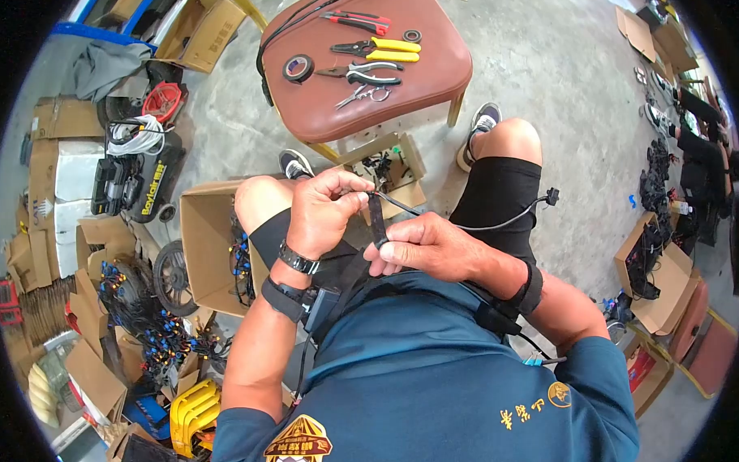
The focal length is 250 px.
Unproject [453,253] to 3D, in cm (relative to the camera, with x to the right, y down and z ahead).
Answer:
(9.0, 2.4, 25.4)

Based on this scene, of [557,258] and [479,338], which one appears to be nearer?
[479,338]

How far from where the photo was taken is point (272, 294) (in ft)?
0.927

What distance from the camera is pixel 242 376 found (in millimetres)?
253

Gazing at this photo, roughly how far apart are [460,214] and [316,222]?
29.4 centimetres

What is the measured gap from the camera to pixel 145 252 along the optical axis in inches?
40.70

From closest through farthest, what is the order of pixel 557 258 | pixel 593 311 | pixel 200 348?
pixel 593 311 → pixel 557 258 → pixel 200 348

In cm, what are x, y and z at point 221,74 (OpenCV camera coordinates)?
(-72.9, -78.3, 88.7)

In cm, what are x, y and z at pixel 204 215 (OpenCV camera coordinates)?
(-62.0, -6.4, 78.8)

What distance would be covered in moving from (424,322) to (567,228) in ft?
2.878

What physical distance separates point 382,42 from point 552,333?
1.756ft

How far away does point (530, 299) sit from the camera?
244 mm

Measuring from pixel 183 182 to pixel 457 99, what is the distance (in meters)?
1.299

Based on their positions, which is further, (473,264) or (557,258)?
(557,258)

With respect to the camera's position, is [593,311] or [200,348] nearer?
[593,311]

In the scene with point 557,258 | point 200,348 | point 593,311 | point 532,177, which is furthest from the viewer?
point 200,348

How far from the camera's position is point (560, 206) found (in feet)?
2.495

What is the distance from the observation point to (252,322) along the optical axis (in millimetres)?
275

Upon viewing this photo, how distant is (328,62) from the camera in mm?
381

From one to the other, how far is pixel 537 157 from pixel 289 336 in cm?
45.8

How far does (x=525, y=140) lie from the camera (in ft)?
1.042

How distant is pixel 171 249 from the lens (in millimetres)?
976

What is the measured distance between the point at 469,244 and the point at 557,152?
2.767 ft
